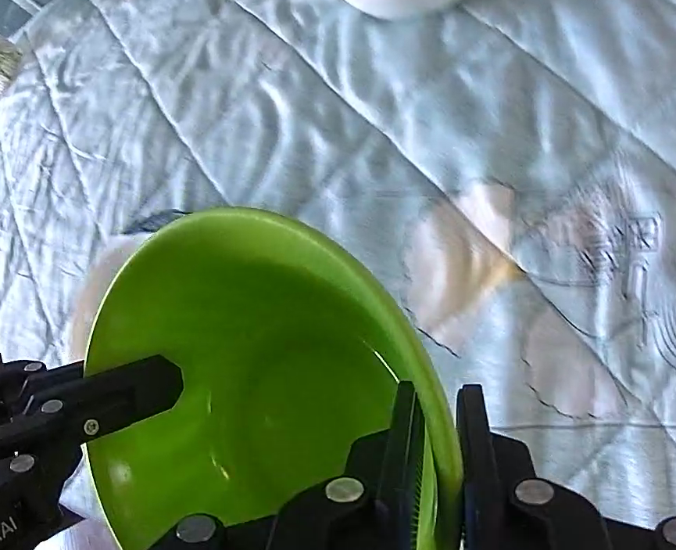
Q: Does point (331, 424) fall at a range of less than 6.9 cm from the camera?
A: No
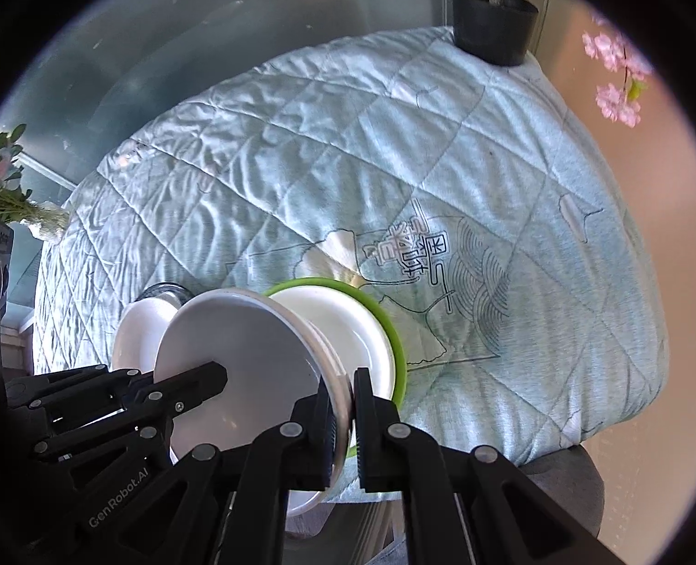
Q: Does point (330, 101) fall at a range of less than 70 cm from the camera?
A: Yes
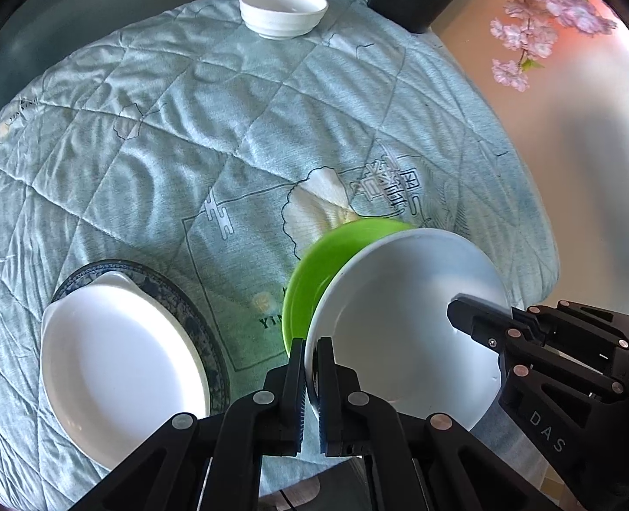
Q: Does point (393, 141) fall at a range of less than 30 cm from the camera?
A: Yes
